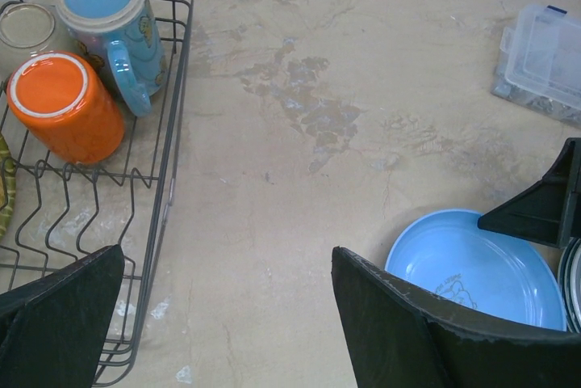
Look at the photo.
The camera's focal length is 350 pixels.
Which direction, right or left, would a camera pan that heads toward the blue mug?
left
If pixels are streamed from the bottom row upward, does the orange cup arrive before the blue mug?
yes
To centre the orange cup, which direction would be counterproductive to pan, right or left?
right
